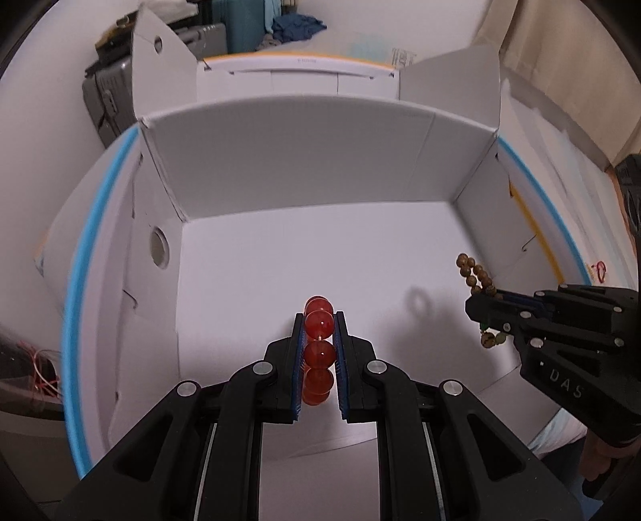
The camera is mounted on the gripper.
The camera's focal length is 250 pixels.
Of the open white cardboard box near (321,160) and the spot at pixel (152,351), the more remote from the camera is the open white cardboard box near (321,160).
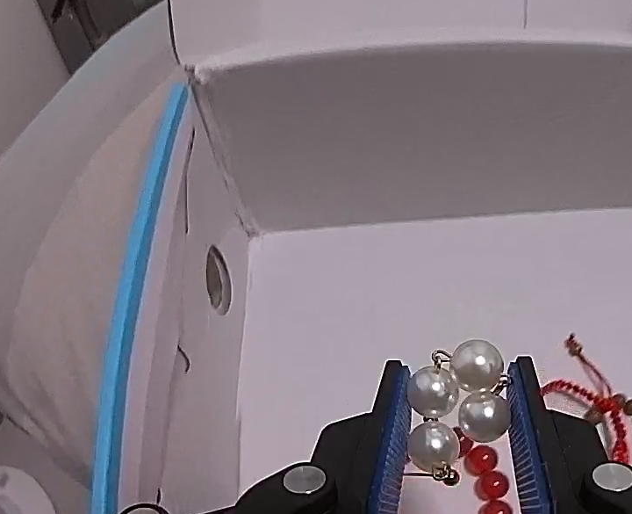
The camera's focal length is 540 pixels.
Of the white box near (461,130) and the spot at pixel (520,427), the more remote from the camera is the white box near (461,130).
